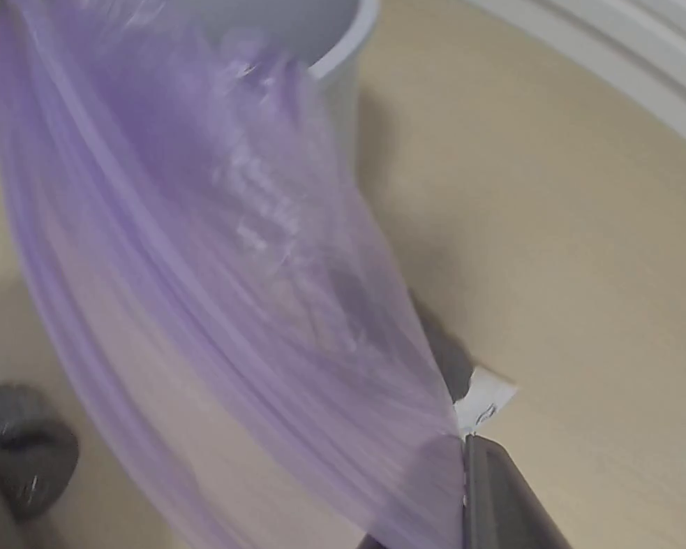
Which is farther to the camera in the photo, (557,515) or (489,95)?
(489,95)

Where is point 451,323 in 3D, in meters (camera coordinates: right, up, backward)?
(0.105, -0.049, -0.342)

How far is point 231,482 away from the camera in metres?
0.304

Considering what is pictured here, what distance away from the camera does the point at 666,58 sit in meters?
0.328

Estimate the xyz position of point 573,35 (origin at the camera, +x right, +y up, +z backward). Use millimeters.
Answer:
(351, 399, -434)

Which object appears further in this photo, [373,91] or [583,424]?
[373,91]

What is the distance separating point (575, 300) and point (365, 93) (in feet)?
1.250

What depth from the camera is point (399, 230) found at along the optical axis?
1.264 ft

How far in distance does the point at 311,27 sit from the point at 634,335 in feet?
1.459

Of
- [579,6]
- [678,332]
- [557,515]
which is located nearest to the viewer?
[557,515]

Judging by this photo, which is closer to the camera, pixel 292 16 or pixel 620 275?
pixel 292 16

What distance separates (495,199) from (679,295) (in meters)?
0.266

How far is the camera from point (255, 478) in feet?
0.998

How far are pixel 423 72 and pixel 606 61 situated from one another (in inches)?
12.21

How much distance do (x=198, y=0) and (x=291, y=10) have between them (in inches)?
3.20

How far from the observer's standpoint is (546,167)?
395 millimetres

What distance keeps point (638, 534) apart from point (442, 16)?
2.610 feet

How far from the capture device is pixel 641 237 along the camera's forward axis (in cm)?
34.4

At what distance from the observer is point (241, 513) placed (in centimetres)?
29.4

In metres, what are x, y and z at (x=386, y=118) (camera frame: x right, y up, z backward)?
(0.050, 0.202, -0.447)

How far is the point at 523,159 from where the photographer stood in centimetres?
40.3

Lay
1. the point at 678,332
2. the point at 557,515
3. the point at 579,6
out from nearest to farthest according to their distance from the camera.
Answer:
the point at 557,515, the point at 678,332, the point at 579,6

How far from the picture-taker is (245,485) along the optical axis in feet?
0.992
